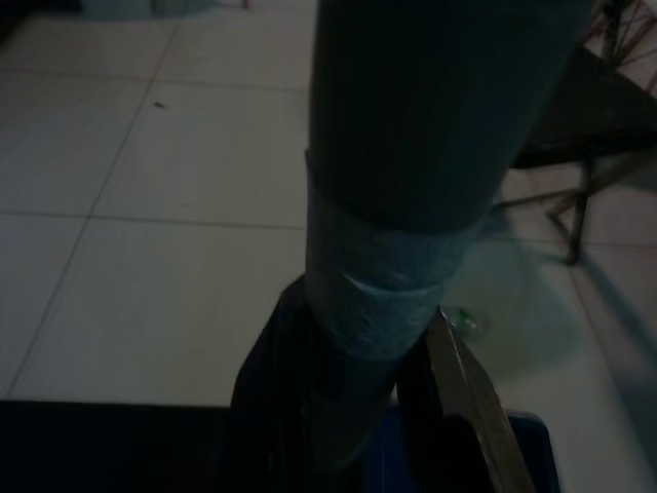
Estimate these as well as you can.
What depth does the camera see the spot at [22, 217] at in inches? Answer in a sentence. The spot at [22, 217] appears at a camera distance of 34.2 inches.
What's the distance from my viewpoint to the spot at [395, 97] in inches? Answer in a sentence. The image puts the spot at [395, 97] at a depth of 2.0 inches.
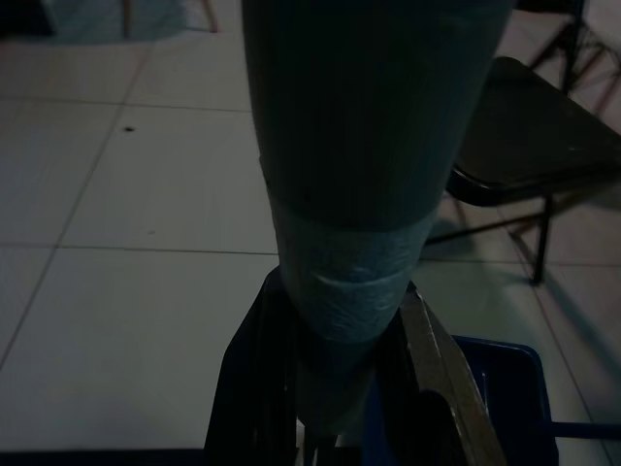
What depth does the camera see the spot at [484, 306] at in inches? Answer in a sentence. The spot at [484, 306] appears at a camera distance of 33.7 inches.
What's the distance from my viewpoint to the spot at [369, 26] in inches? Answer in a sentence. The image puts the spot at [369, 26] at a depth of 1.7 inches.
